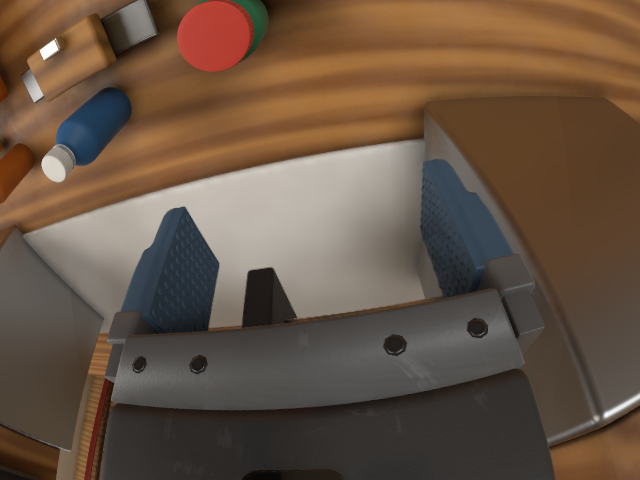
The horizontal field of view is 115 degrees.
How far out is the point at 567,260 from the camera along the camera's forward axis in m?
0.15

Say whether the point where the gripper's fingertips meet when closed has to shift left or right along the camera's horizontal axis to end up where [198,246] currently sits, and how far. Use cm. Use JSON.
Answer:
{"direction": "left", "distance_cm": 4.7}

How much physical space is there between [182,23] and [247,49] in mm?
54

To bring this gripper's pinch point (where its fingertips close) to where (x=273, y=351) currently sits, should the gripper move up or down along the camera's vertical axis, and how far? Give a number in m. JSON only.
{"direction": "down", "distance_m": 0.033}

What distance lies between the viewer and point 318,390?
57 mm

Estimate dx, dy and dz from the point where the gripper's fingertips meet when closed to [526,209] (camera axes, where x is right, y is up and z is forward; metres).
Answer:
(0.147, 0.012, 0.057)

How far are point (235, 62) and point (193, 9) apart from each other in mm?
54

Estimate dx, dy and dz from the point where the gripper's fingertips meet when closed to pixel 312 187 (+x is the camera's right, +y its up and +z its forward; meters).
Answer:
(-0.004, 0.056, 0.266)

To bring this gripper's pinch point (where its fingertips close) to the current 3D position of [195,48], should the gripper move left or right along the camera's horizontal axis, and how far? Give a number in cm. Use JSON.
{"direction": "left", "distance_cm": 8.7}

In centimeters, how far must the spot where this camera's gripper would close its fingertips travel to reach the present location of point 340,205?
29.4

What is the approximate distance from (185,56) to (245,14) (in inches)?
2.17

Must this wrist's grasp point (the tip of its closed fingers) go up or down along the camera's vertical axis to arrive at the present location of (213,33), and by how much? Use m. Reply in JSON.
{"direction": "up", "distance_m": 0.140}

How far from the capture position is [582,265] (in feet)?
0.49

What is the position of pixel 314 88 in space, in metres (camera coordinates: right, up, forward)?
(-0.006, 0.161, 0.314)

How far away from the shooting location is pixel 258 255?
1.591 ft

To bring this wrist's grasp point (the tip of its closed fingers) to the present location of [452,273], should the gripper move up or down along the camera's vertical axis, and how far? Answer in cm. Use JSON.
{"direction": "down", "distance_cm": 2.0}

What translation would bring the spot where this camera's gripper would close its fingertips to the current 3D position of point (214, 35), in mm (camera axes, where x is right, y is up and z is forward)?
(-71, 139, 59)

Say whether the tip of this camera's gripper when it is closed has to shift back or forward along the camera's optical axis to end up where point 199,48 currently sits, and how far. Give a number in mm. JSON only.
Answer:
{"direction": "forward", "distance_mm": 65}

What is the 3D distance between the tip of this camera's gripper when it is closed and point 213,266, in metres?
0.05

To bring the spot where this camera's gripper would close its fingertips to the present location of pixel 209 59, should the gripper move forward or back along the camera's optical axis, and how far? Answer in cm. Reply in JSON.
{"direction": "forward", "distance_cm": 7.3}
